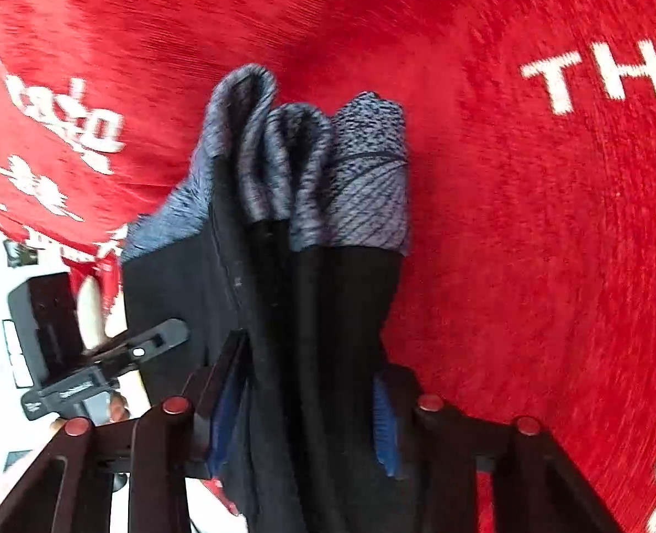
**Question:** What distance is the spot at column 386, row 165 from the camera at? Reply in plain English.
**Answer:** Seen from the camera, the spot at column 386, row 165 lies at a depth of 10.8 centimeters.

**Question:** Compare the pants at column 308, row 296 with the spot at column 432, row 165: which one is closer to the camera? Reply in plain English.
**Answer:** From the camera's viewpoint, the closer of the pants at column 308, row 296 and the spot at column 432, row 165 is the pants at column 308, row 296.

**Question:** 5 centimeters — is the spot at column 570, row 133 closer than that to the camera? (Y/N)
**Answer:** N

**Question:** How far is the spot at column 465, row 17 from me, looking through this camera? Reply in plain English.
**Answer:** From the viewpoint of this photo, the spot at column 465, row 17 is 11.0 centimeters away.

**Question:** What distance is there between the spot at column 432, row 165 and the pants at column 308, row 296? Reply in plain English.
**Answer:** A straight line from the spot at column 432, row 165 to the pants at column 308, row 296 would be 7.9 centimeters long.

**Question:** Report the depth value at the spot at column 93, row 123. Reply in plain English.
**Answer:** The spot at column 93, row 123 has a depth from the camera of 18.7 centimeters.

